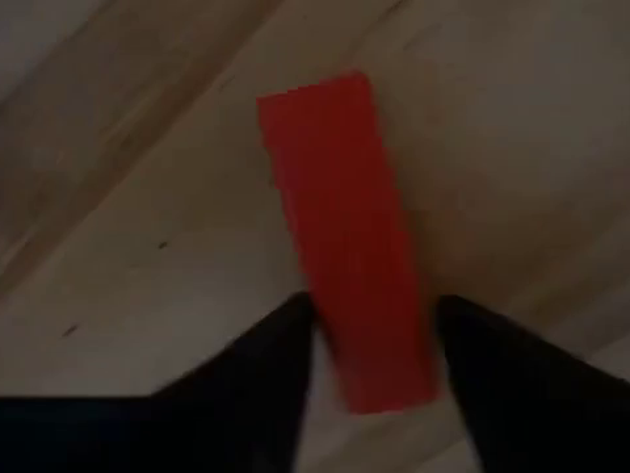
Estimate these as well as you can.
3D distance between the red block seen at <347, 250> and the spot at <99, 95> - 6 centimetres.
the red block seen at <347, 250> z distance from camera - 8 centimetres.
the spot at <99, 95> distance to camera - 9 centimetres.
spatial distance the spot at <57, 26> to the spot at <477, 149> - 8 centimetres.
